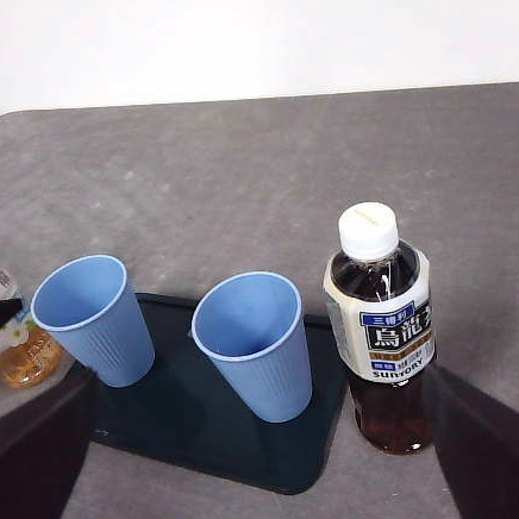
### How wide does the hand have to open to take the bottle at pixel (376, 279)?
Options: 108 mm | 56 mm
56 mm

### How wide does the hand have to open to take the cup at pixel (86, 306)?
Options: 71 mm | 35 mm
71 mm

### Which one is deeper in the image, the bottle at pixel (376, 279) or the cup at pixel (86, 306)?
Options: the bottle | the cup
the cup

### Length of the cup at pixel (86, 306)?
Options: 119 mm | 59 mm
119 mm

